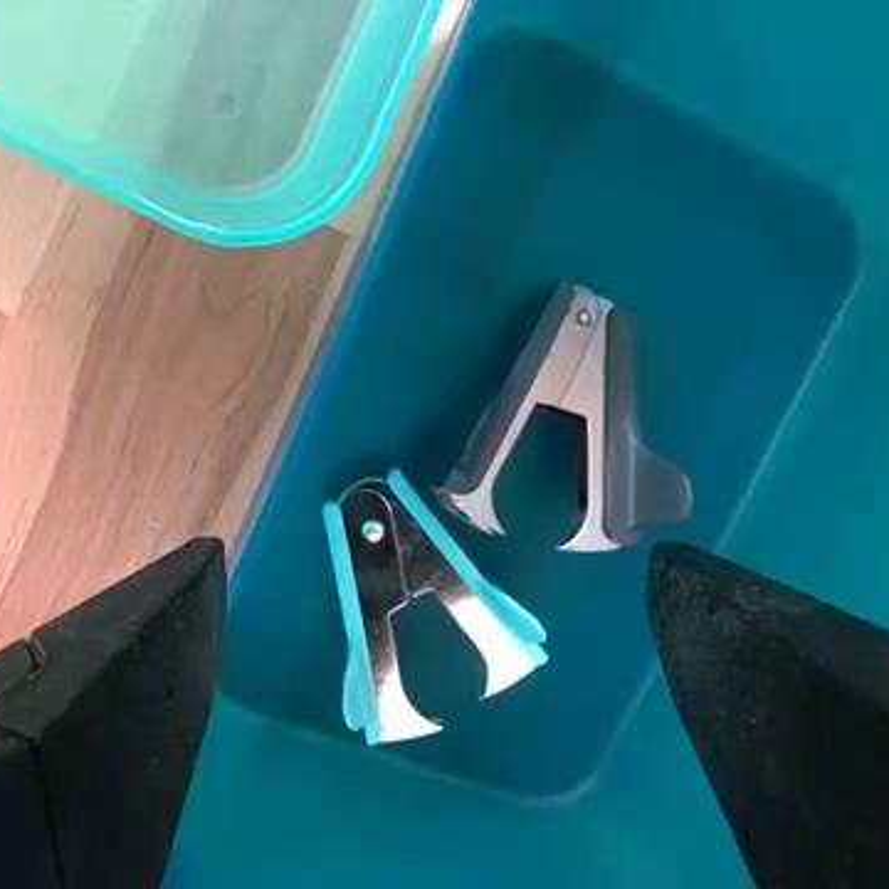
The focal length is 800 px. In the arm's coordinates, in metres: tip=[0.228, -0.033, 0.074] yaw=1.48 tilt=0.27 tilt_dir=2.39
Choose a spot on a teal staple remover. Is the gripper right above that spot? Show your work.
Teal staple remover: at (376, 574)
Spot straight below the gripper: (361, 500)
Offset right in the picture ≈ 0.002 m
Offset up in the picture ≈ -0.016 m
Picture right, in the arm's axes = (cos(yaw), sin(yaw)) = (cos(1.48), sin(1.48)) = (0.091, 0.996)
Picture up, in the arm's axes = (-sin(yaw), cos(yaw)) = (-0.996, 0.091)
Move = offset right × picture right + offset up × picture up = 0.002 × (0.091, 0.996) + (-0.016) × (-0.996, 0.091) = (0.016, 0.001) m
Target = tip + move = (0.228, -0.033) + (0.016, 0.001) = (0.244, -0.032) m
Length of the move = √(0.016² + 0.001²) = 0.016 m
Lined up (within 0.02 m)? 0.016 < 0.02, so yes
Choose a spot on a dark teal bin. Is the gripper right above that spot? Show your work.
Dark teal bin: at (732, 223)
Spot straight below the gripper: (361, 500)
Offset right in the picture ≈ 0.087 m
Offset up in the picture ≈ 0.061 m
Picture right, in the arm's axes = (cos(yaw), sin(yaw)) = (cos(1.48), sin(1.48)) = (0.091, 0.996)
Picture up, in the arm's axes = (-sin(yaw), cos(yaw)) = (-0.996, 0.091)
Move = offset right × picture right + offset up × picture up = 0.087 × (0.091, 0.996) + 0.061 × (-0.996, 0.091) = (-0.053, 0.092) m
Target = tip + move = (0.228, -0.033) + (-0.053, 0.092) = (0.175, 0.059) m
Length of the move = √((-0.053)² + 0.092²) = 0.106 m
Lined up (within 0.02 m)? 0.106 ≥ 0.02, so no
